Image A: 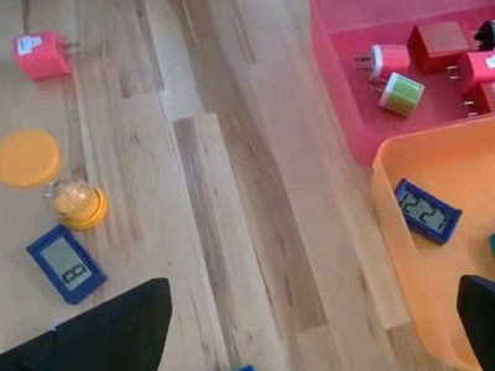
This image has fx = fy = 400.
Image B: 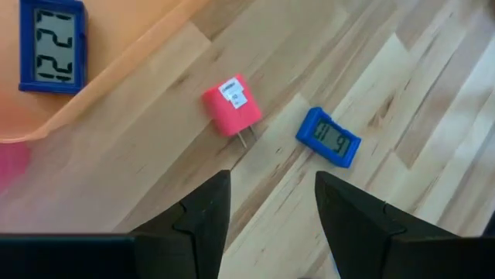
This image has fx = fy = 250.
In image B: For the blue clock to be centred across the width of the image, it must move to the left.
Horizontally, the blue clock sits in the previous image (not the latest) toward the left.
